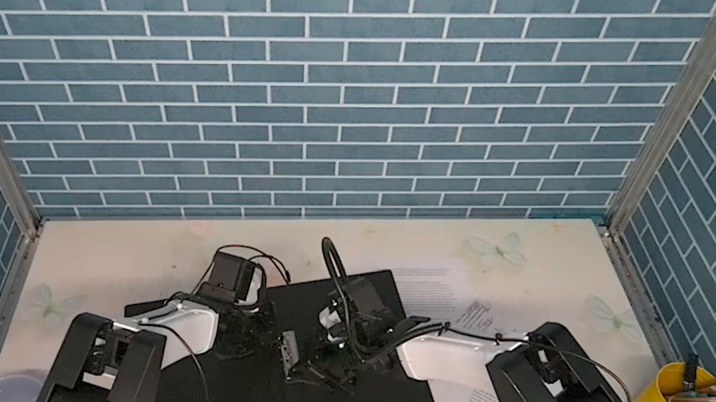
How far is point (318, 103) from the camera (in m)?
1.070
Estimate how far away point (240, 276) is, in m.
0.872
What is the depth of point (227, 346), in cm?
91.9
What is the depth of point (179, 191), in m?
1.237
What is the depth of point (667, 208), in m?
1.126
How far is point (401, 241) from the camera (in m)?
1.226
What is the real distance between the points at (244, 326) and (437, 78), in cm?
52.9
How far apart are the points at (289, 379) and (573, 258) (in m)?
0.626
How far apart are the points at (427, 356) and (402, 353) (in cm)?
3.6
